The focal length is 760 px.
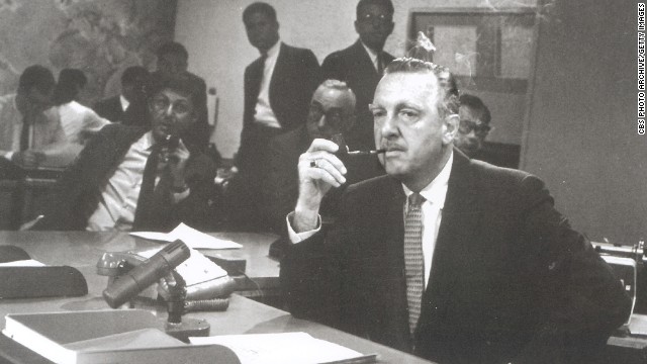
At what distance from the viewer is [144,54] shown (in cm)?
338

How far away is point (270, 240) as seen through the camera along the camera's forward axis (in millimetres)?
3129

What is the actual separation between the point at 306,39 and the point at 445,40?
2.13 feet

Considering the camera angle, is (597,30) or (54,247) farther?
(597,30)

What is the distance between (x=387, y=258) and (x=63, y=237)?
4.22ft

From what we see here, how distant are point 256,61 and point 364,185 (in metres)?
1.55

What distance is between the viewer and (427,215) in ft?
6.78

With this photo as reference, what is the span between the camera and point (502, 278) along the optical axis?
201cm

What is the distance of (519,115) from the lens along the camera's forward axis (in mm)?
3209

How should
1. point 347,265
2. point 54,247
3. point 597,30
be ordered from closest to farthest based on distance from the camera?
point 347,265 → point 54,247 → point 597,30

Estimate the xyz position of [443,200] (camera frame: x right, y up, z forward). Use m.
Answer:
(0.32, -0.05, 2.05)

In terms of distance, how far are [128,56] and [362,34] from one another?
103 centimetres

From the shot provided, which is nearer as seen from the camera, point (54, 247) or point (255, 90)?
point (54, 247)

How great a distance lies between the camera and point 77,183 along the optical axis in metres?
3.25

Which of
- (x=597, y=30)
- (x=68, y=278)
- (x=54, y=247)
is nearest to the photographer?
(x=68, y=278)

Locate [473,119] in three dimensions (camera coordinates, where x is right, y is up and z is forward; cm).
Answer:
(64, 27, 327)

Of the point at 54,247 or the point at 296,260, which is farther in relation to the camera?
the point at 54,247

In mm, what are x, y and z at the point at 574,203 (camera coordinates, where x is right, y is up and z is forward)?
(1026, -89, 3117)

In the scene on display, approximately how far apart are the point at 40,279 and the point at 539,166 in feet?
7.00

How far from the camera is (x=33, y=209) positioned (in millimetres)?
3176

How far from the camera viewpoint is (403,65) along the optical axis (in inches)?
83.1

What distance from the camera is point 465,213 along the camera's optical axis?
199 centimetres

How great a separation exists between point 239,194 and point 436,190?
169 cm
